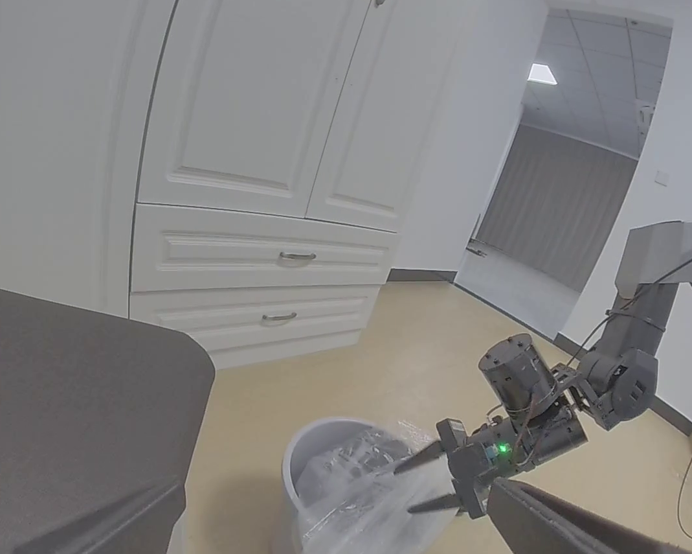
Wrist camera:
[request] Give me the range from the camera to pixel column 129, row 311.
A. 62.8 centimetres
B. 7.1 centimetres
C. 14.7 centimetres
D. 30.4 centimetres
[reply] A
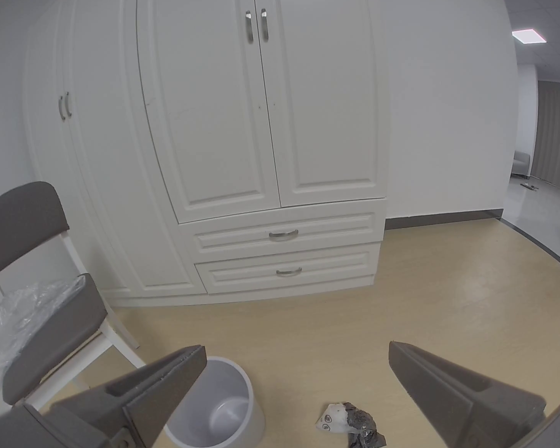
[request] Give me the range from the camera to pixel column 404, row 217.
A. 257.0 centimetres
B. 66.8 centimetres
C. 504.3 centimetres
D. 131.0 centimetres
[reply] D
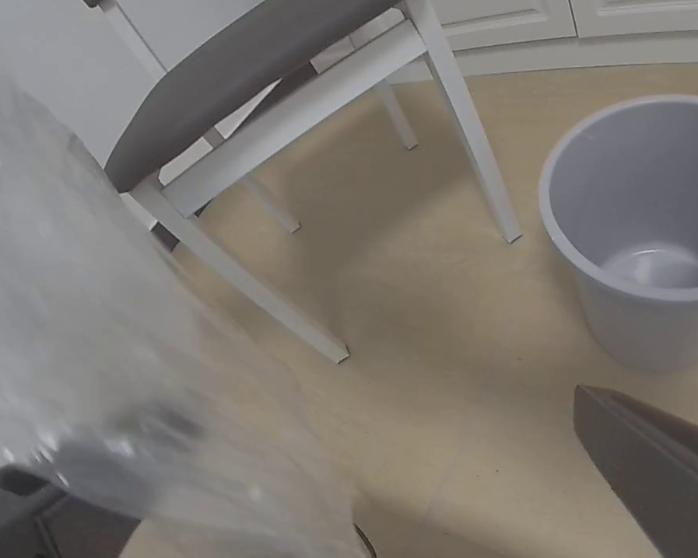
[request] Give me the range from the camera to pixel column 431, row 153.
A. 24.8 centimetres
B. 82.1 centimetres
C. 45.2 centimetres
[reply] B
